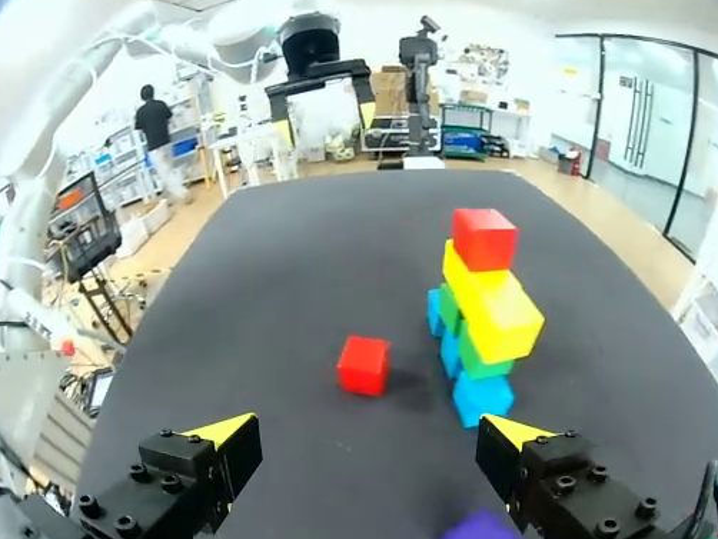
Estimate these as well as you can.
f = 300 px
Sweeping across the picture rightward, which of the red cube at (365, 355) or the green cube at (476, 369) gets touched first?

the red cube

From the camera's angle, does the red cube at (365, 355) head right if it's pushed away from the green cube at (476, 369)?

no

